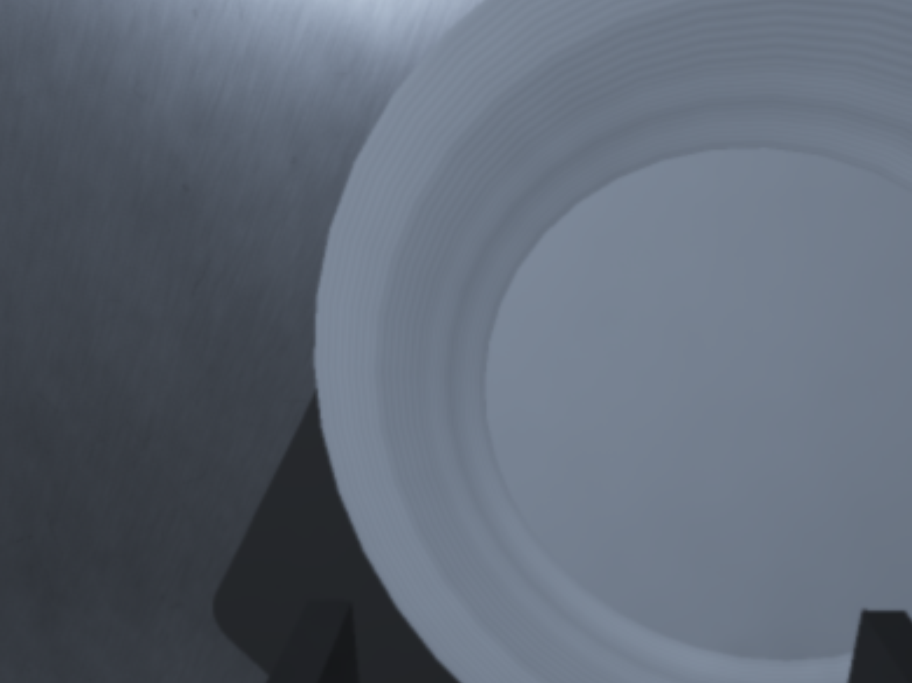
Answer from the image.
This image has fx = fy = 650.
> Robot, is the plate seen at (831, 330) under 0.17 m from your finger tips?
Yes.
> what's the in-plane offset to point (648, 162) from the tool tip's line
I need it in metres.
Right by 0.016 m, up by 0.072 m.
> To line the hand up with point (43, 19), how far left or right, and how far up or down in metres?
Left by 0.188 m, up by 0.116 m.
